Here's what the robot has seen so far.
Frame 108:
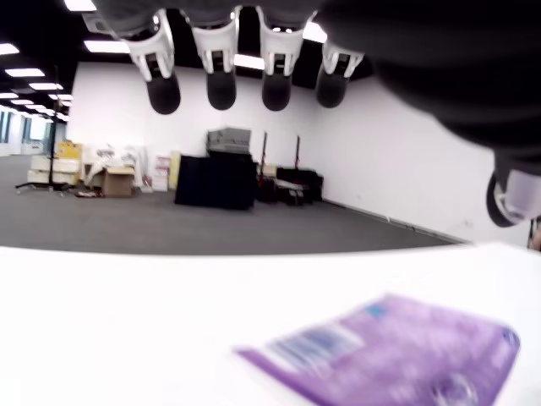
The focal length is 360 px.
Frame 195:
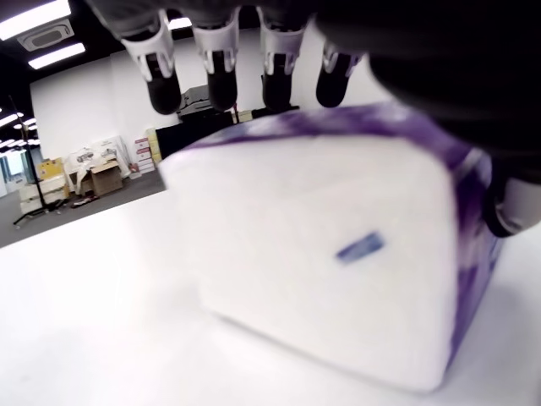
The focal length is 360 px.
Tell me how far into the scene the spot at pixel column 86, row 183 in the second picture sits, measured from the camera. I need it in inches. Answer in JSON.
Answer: {"result_in": 188.9}
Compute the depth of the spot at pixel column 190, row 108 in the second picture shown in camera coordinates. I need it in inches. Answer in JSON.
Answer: {"result_in": 192.7}
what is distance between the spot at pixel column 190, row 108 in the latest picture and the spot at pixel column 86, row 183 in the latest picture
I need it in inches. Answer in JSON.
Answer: {"result_in": 76.4}
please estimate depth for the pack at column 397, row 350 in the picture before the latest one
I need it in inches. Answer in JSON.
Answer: {"result_in": 4.6}
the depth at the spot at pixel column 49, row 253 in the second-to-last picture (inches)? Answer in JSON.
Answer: {"result_in": 15.0}
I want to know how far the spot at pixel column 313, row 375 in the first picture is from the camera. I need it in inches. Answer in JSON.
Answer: {"result_in": 3.9}
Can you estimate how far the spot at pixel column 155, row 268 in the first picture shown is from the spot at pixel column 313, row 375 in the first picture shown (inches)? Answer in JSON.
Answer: {"result_in": 13.0}
